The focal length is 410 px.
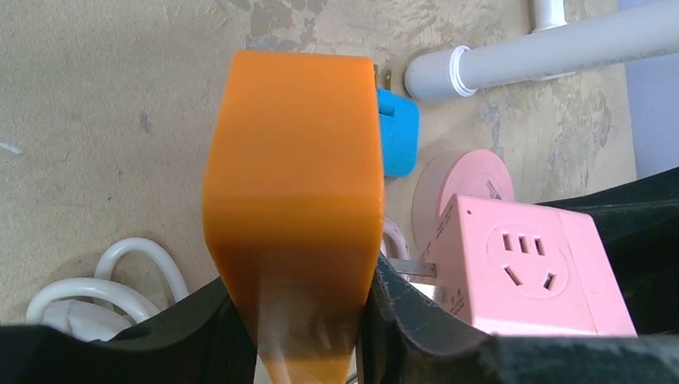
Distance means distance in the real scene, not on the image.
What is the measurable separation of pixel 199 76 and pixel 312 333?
0.151 metres

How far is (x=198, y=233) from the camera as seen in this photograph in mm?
211

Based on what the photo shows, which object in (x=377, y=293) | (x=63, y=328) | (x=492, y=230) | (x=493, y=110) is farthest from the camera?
(x=493, y=110)

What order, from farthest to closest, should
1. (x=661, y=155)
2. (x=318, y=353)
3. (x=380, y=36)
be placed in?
(x=661, y=155), (x=380, y=36), (x=318, y=353)

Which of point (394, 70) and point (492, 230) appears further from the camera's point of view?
point (394, 70)

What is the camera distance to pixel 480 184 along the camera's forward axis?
31.9 cm

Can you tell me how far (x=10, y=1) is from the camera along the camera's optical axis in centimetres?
15.9

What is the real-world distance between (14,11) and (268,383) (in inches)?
8.70

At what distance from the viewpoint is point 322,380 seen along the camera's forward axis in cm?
15.6

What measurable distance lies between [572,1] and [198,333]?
0.541m

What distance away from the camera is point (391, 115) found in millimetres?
272

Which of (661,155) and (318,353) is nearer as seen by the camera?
(318,353)

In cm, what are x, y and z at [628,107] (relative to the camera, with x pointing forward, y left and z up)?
(58.6, -41.9, 12.3)

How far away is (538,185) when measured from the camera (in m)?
0.430

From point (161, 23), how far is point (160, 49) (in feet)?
0.043

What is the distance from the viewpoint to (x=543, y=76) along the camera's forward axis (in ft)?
0.739

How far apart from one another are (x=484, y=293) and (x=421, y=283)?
0.114 feet

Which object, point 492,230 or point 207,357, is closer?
point 207,357

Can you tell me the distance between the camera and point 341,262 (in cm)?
7.7

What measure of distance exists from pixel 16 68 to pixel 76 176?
48 millimetres

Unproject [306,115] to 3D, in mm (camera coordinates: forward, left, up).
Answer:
(76, 6, 14)

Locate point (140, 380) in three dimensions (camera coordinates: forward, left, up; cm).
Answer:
(5.0, 2.4, -2.3)

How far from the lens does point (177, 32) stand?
0.651 ft
